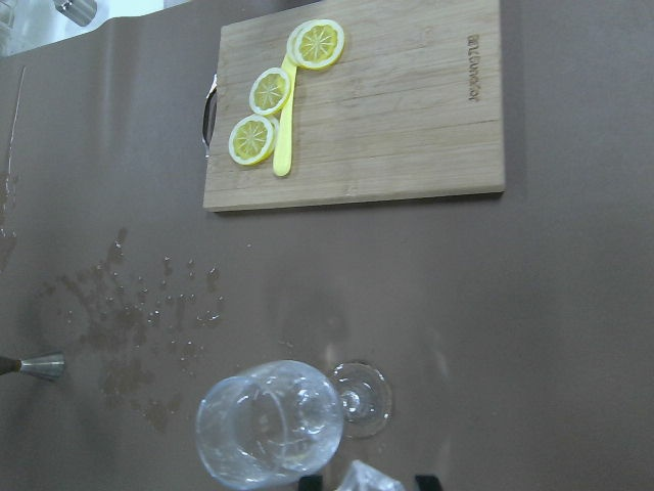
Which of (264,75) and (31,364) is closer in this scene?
(264,75)

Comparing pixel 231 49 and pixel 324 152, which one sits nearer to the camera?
pixel 324 152

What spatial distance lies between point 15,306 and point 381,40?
0.615m

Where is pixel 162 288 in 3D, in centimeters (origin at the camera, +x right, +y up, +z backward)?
(-20.0, -5.4, -57.1)

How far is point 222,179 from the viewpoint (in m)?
0.546

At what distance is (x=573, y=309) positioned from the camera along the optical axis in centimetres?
38.9

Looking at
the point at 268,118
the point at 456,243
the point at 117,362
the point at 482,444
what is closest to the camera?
the point at 482,444

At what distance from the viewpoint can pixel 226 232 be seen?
1.802 feet

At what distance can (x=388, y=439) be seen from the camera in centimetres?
42.8

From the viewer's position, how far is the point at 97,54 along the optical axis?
71.2cm

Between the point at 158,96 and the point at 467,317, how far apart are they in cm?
49.4

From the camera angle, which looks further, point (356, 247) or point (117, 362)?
point (117, 362)

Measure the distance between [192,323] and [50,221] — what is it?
30.8cm

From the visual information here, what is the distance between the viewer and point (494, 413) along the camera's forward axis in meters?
0.398

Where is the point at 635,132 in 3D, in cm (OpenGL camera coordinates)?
(25.8, 9.4, -39.6)

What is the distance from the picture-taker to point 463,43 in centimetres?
45.8

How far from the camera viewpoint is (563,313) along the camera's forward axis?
1.284 ft

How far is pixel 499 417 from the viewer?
1.297 ft

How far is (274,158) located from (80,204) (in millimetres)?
329

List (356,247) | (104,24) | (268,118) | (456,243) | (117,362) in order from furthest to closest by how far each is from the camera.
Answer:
(104,24)
(117,362)
(268,118)
(356,247)
(456,243)

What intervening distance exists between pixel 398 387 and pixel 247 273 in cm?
20.4

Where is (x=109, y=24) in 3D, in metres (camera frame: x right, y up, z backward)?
(-0.327, 0.329, -0.705)

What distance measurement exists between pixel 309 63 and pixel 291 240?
19.4 centimetres
